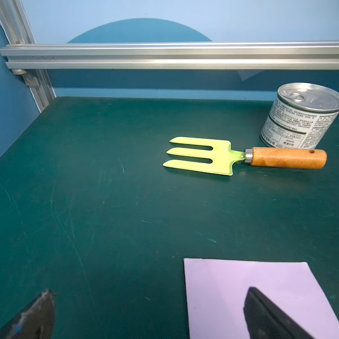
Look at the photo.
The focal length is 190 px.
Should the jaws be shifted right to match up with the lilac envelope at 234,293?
yes
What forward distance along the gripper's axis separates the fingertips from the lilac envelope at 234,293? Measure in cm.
4.1cm
